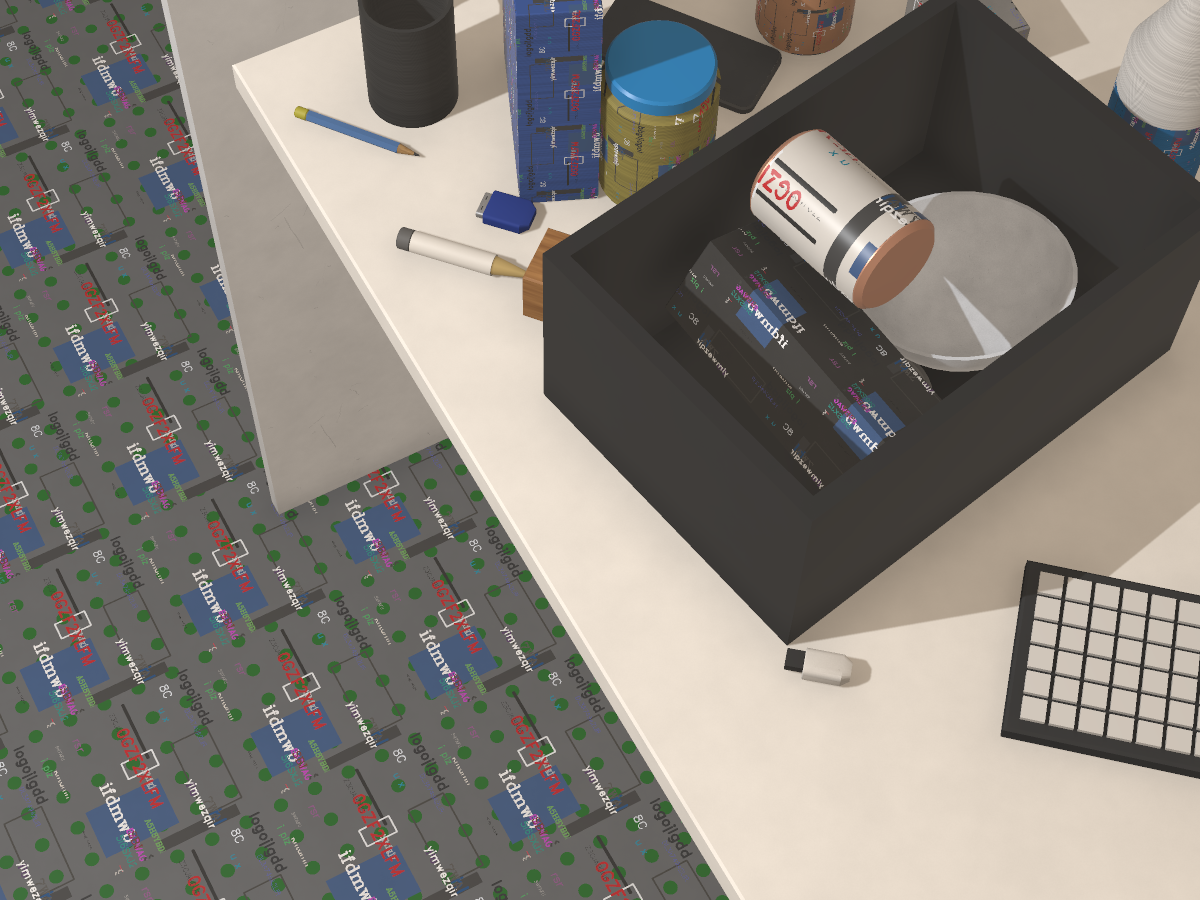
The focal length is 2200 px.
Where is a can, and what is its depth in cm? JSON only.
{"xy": [842, 218], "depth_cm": 144.0}
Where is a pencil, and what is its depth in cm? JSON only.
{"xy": [352, 131], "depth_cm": 169.5}
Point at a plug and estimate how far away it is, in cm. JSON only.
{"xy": [506, 212], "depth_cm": 165.4}
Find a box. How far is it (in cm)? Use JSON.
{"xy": [554, 95], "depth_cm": 156.8}
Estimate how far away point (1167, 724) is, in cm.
144.1
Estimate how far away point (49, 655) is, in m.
2.457
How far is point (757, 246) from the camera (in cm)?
150.0
